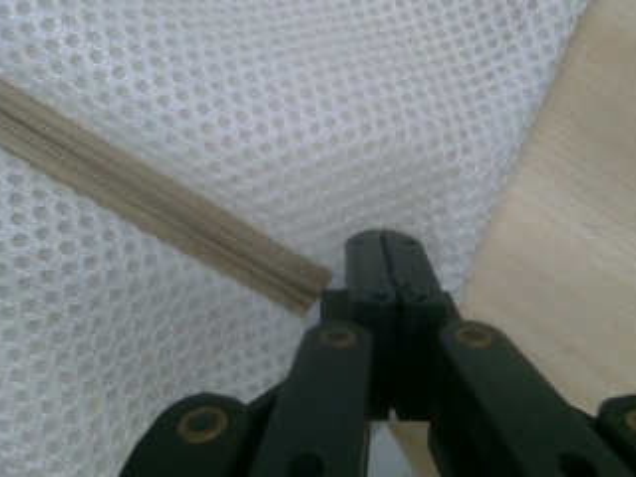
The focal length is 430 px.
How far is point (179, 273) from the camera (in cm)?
10.0
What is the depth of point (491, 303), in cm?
13.3
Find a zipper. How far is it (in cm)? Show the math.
Position in the image: (116, 199)
Endpoints: (98, 201), (126, 153)
Span in the image = √((126 - 98)² + (201 - 153)²) = 56 px
True span ≈ 1.3 cm
Depth = focal length · true span / span in the image = 430 · 1.3 / 56 = 10.0 cm
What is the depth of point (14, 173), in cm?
9.8
